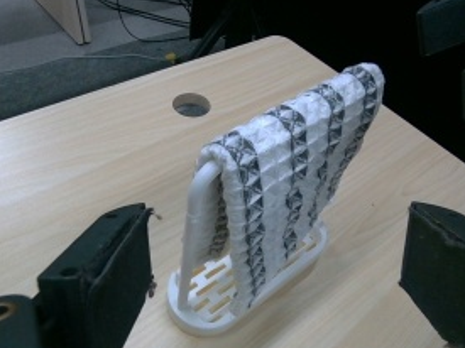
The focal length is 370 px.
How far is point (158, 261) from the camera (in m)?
0.337
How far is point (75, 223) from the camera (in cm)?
34.6
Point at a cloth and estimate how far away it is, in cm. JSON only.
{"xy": [286, 173], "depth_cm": 18.6}
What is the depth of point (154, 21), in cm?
178.0
